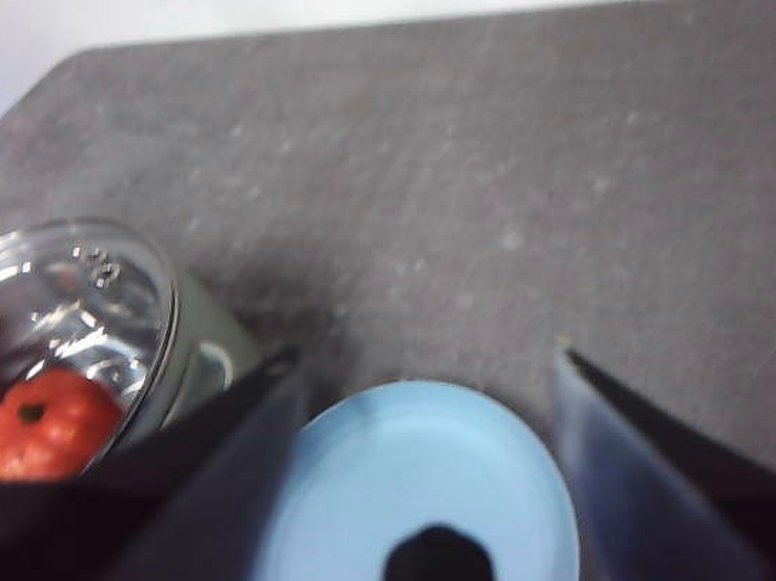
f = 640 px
Query: Is the pumpkin at (47, 425) further left than the gripper is? (Y/N)
Result: Y
Query: In the image seen by the wrist camera, must the arm shift upward or downward to aim at the pumpkin at (47, 425)?
Result: Direction: down.
Query: Please estimate how far the pumpkin at (47, 425) lies ahead of the gripper tips along its pointing axis. Report lengths in metres.
Result: About 0.191 metres along the axis.
